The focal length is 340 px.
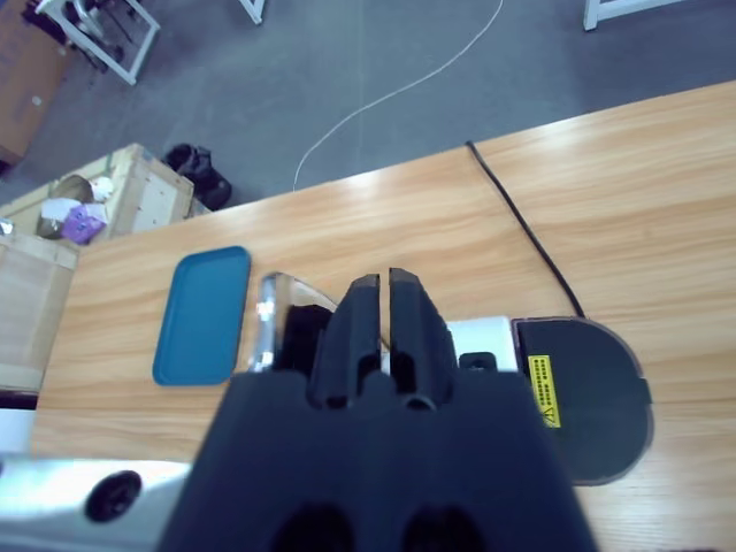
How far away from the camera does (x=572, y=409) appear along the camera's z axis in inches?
8.47

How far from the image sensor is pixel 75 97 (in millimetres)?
3259

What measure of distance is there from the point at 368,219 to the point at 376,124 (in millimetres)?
1345

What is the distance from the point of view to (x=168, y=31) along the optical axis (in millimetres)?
2955

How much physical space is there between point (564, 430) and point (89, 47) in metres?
3.886

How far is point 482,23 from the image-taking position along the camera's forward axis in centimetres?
164.4

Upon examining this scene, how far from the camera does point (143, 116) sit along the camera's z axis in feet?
8.416

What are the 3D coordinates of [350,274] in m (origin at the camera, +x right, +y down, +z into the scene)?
(-0.040, -0.027, 0.509)

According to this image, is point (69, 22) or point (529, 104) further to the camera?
point (69, 22)

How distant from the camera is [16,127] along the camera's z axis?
3004mm

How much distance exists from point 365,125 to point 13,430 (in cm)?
166.6

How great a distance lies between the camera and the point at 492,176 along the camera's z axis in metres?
0.461

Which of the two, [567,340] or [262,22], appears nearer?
[567,340]

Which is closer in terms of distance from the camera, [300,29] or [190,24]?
[300,29]

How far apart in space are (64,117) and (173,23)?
1.394 m

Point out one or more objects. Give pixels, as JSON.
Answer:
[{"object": "black cable", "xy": [524, 223]}]

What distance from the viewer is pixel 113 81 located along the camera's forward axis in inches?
119.11

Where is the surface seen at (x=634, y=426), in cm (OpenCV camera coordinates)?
(15.2, 7.9, 20.0)
